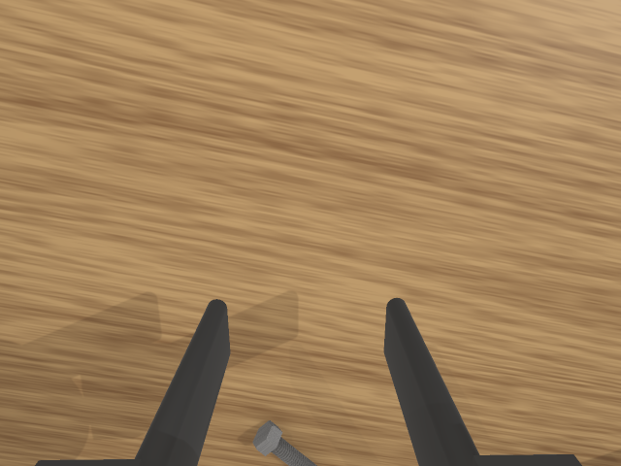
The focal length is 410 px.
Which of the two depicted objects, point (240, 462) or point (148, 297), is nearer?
point (148, 297)

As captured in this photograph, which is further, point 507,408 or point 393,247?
point 507,408

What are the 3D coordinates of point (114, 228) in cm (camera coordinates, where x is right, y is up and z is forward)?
(-7.9, 0.2, 16.5)

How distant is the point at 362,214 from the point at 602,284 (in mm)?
110

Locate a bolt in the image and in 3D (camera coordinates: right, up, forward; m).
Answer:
(278, 446), at (-0.015, -0.099, 0.191)

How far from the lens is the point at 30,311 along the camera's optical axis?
0.176 metres

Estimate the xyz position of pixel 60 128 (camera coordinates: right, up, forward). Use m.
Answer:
(-0.093, 0.039, 0.153)

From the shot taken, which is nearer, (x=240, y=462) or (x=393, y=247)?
(x=393, y=247)

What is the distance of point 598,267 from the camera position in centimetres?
17.5

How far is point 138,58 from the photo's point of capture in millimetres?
146

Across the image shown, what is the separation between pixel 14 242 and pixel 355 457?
183 mm

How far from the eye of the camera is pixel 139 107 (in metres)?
0.151

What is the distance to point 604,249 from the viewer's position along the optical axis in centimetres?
17.2

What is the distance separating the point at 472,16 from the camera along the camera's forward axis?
0.143m

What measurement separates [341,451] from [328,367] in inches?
1.98

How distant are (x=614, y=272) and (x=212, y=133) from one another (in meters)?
0.177

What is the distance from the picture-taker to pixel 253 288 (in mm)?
175

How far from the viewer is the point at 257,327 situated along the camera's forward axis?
0.181 meters
